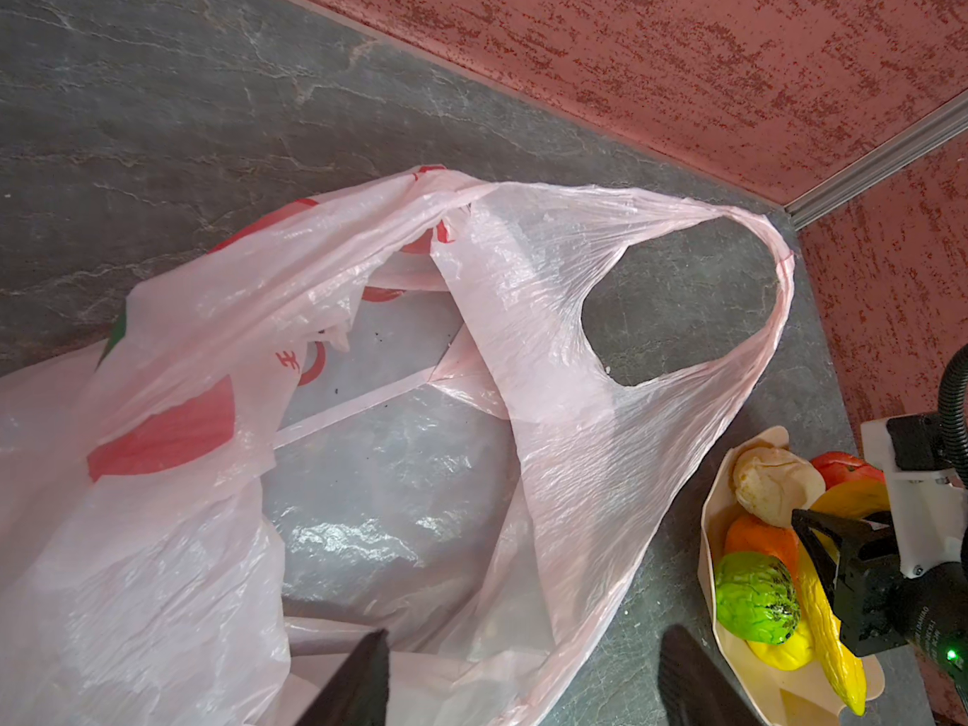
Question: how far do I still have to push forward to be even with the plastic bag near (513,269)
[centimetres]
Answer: 20.8 centimetres.

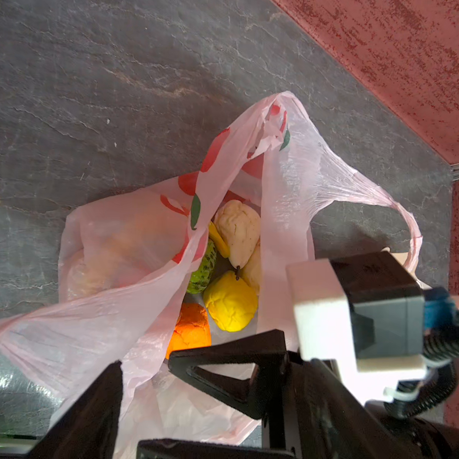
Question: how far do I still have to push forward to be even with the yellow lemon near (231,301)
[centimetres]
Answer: 19.4 centimetres.

